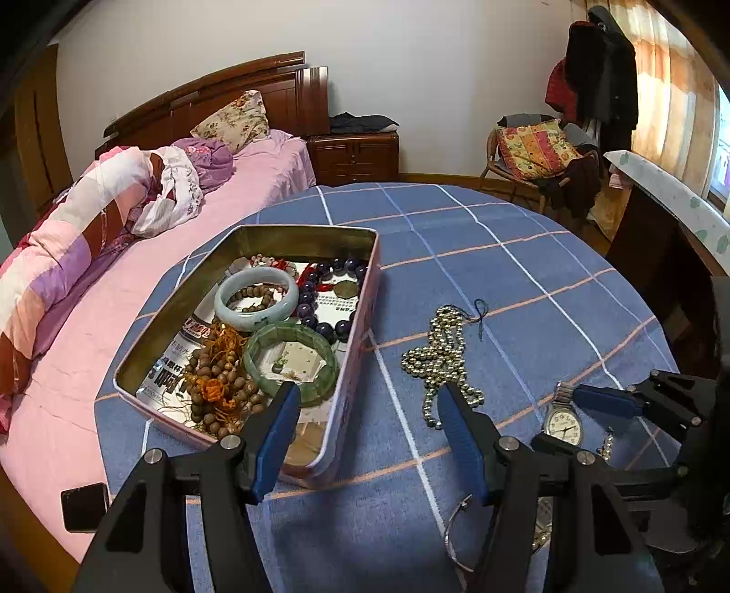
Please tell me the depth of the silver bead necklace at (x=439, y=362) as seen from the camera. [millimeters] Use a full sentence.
From the viewpoint of this photo, the silver bead necklace at (x=439, y=362) is 188 millimetres away.
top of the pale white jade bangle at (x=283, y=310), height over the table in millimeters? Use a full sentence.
The top of the pale white jade bangle at (x=283, y=310) is 24 millimetres above the table.
